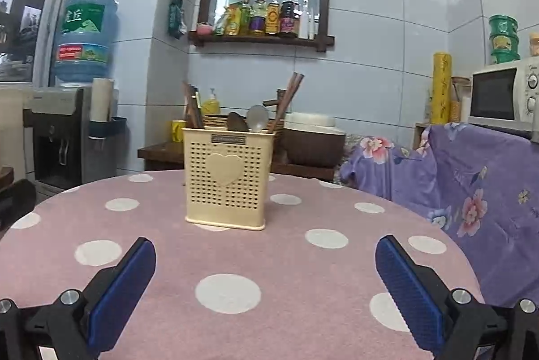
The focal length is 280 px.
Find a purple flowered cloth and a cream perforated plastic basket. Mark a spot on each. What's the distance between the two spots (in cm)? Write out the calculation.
Purple flowered cloth: at (498, 215), depth ≈ 54.0 cm
Cream perforated plastic basket: at (226, 164), depth ≈ 41.8 cm
Gap across the image ≈ 71.1 cm
Depth gap = 54.0 - 41.8 = 12.2 cm
Straight-line distance = √(gap across the image² + depth gap²) = √(71.1² + 12.2²) = 72.1 cm
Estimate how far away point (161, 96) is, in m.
1.227
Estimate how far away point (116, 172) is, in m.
1.182
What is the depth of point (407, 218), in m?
0.510
